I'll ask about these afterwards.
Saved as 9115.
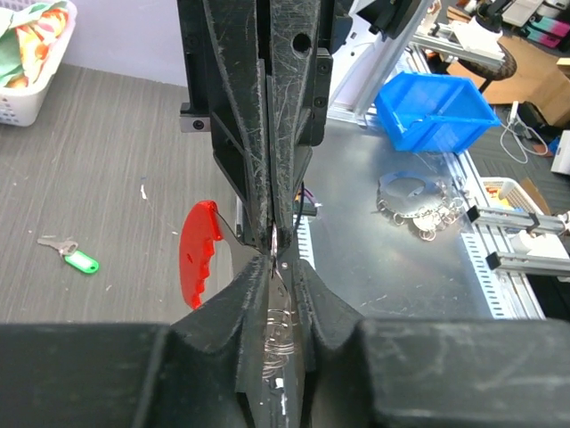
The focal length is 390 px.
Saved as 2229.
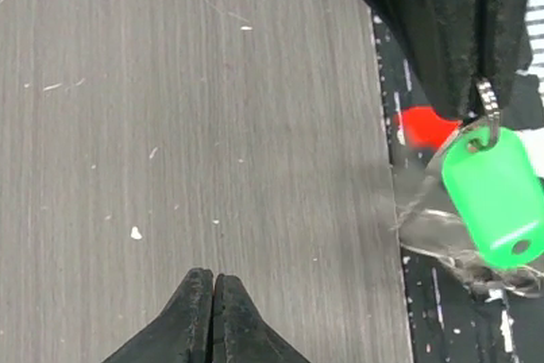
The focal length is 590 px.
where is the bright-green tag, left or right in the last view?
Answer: Right
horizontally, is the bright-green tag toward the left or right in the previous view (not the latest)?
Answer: Left
